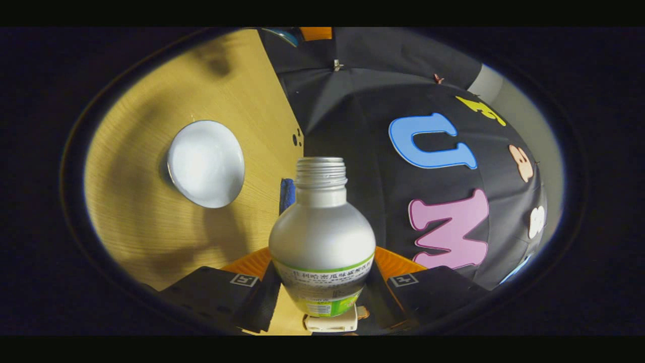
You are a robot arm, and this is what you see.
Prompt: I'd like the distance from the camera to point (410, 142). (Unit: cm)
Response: Depth: 42.7cm.

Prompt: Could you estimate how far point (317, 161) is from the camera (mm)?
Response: Roughly 84mm from the viewpoint.

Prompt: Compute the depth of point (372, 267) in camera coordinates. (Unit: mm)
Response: Around 92mm.

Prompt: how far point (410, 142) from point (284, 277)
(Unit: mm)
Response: My estimate is 502mm.

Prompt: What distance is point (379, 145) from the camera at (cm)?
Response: Somewhere near 45.7cm.

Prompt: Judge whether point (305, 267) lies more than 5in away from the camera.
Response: no

